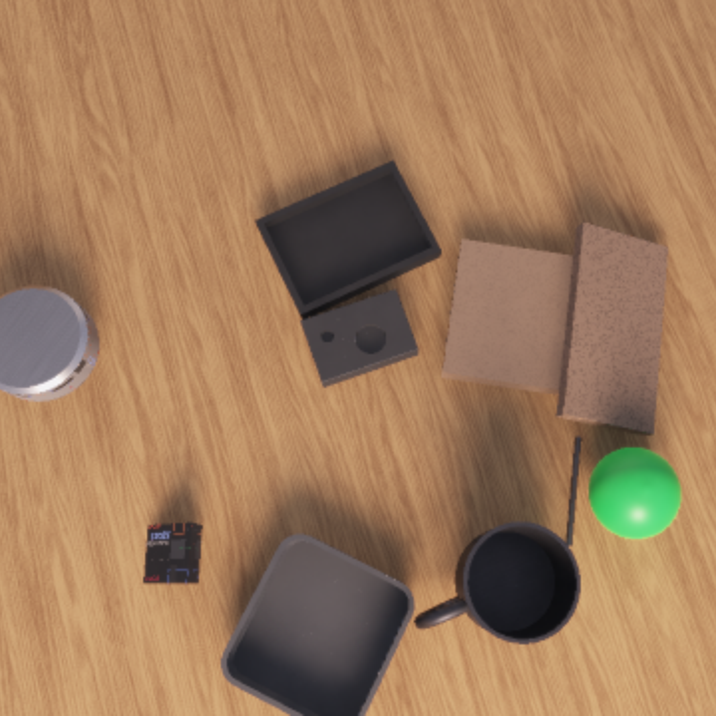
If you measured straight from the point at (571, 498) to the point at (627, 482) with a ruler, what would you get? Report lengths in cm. Around 7 cm.
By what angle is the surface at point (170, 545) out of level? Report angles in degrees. Around 41°.
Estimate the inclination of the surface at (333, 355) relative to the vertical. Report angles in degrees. Around 90°.
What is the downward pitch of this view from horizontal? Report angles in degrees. Around 76°.
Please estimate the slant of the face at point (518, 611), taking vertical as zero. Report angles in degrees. Around 90°.
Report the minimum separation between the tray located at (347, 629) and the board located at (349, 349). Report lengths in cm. Around 11 cm.
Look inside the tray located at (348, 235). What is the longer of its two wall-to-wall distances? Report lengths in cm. Around 11 cm.
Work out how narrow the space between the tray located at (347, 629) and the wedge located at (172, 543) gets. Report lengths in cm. Around 4 cm.
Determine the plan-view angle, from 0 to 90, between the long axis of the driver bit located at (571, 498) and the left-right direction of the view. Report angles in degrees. Around 81°.
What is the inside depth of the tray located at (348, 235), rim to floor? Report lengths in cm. Around 1 cm.
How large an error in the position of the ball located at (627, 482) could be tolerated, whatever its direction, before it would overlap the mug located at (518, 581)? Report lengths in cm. Around 4 cm.
